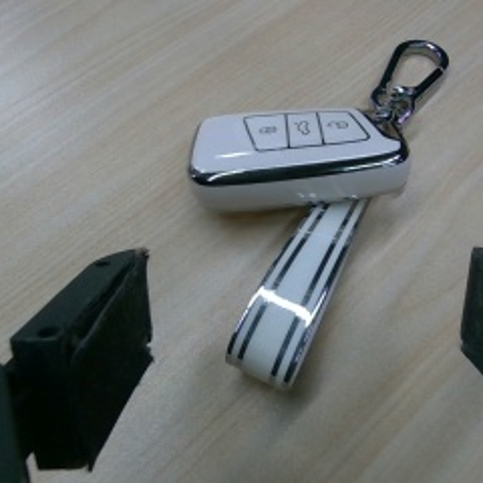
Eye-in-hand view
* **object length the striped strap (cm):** 5.3
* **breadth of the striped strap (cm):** 1.8
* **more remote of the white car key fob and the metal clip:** metal clip
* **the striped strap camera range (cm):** 11.5
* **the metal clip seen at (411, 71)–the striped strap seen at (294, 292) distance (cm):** 11.0
